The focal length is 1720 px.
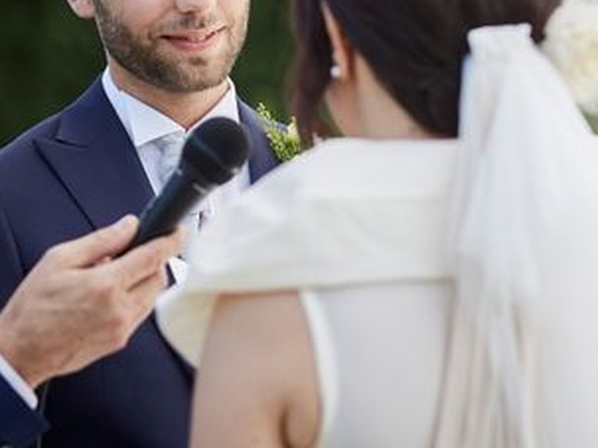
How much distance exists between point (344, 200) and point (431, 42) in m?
0.24

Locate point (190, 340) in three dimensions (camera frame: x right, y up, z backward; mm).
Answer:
(-142, -153, -2285)

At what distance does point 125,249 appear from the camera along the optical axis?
2.36m

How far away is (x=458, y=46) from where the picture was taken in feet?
7.26

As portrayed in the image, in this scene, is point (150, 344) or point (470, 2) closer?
point (470, 2)

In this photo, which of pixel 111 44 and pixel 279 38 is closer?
pixel 111 44

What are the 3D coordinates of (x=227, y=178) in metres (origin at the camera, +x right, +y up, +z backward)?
(-0.10, 0.06, -2.35)

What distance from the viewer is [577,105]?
7.55 ft

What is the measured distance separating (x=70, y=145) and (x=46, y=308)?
647 mm

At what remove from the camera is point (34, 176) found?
2.86 meters

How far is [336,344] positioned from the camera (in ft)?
7.05

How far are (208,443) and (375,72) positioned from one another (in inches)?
20.5

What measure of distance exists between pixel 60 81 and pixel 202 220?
7166 millimetres

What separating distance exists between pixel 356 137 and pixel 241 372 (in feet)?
1.22

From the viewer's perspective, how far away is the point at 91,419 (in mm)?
2725

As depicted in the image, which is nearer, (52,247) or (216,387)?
(216,387)

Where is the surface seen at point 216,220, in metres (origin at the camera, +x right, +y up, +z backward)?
(-0.11, 0.01, -2.23)

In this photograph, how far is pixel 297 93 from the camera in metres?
2.32

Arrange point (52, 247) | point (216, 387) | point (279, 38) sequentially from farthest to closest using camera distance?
point (279, 38), point (52, 247), point (216, 387)

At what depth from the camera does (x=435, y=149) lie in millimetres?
2210

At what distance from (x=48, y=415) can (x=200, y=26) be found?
67 centimetres

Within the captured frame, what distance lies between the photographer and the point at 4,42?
10.4 meters

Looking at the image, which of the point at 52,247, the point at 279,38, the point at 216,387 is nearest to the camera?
the point at 216,387
